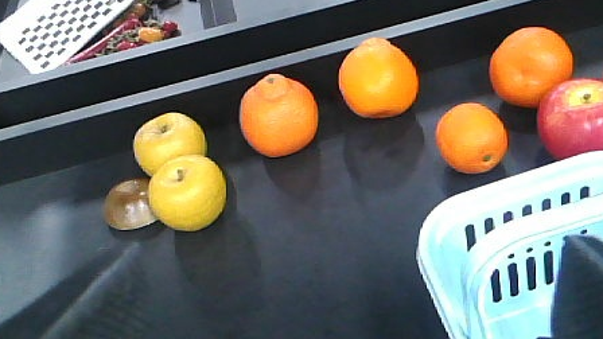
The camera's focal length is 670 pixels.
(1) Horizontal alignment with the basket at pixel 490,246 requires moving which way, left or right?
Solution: Right.
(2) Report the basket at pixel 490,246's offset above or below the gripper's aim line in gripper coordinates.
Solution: 0.126 m down.
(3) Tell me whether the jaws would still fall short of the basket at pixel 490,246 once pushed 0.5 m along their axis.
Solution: No.
